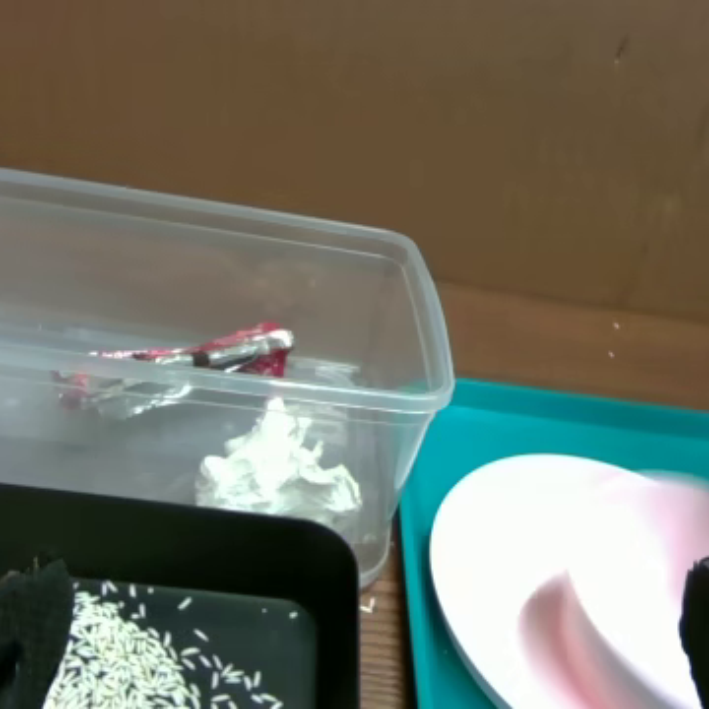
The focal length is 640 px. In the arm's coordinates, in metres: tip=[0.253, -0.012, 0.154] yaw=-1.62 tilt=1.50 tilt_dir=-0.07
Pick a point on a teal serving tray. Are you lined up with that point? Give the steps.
Teal serving tray: at (503, 422)
Going straight down, the gripper lands: below the picture
Error right in the picture ≈ 0.121 m
Error up in the picture ≈ 0.290 m
Picture right, in the arm's axes = (cos(yaw), sin(yaw)) = (cos(-1.62), sin(-1.62)) = (-0.049, -0.999)
Picture up, in the arm's axes = (-sin(yaw), cos(yaw)) = (0.999, -0.049)
Move = error right * picture right + error up * picture up = 0.121 * (-0.049, -0.999) + 0.290 * (0.999, -0.049) = (0.284, -0.135) m
Target = tip + move = (0.253, -0.012) + (0.284, -0.135) = (0.537, -0.147) m
Distance to move = sqrt(0.284^2 + (-0.135)^2) = 0.314 m
Lined up (within 0.02 m)? 0.314 >= 0.02, so no
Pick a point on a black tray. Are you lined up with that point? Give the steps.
Black tray: at (262, 570)
Going straight down, the gripper lands: below the picture
Error right in the picture ≈ -0.019 m
Error up in the picture ≈ 0.126 m
Picture right, in the arm's axes = (cos(yaw), sin(yaw)) = (cos(-1.62), sin(-1.62)) = (-0.049, -0.999)
Picture up, in the arm's axes = (-sin(yaw), cos(yaw)) = (0.999, -0.049)
Move = error right * picture right + error up * picture up = -0.019 * (-0.049, -0.999) + 0.126 * (0.999, -0.049) = (0.127, 0.013) m
Target = tip + move = (0.253, -0.012) + (0.127, 0.013) = (0.380, 0.001) m
Distance to move = sqrt(0.127^2 + 0.013^2) = 0.128 m
Lined up (within 0.02 m)? 0.128 >= 0.02, so no
